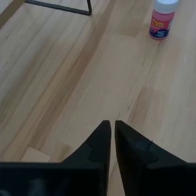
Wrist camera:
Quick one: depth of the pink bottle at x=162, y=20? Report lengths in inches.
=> 12.0 in.
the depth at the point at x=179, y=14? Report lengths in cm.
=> 36.7 cm.
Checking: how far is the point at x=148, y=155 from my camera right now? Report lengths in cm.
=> 6.4 cm.
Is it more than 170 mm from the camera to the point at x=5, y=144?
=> Yes.
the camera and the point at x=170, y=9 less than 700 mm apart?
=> Yes.
